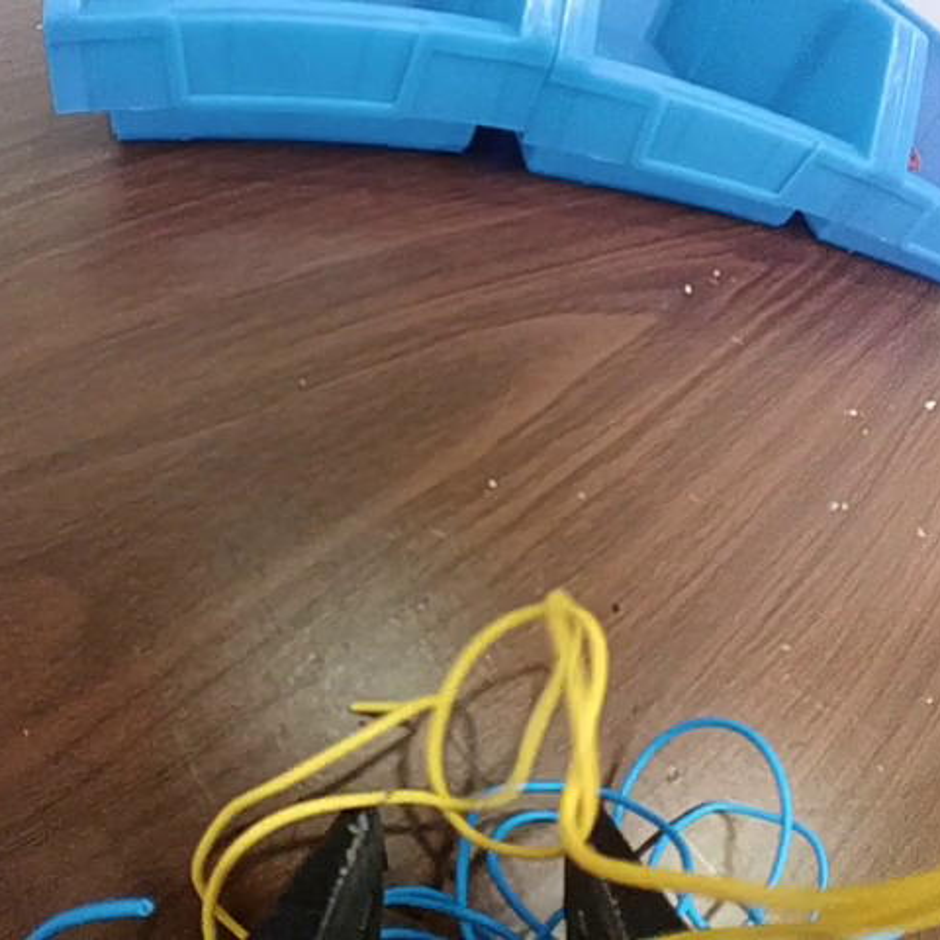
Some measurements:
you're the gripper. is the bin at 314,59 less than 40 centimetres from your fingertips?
yes
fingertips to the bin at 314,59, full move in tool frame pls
4.7 centimetres to the left, 13.5 centimetres up, 13.6 centimetres forward
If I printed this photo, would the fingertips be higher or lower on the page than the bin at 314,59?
lower
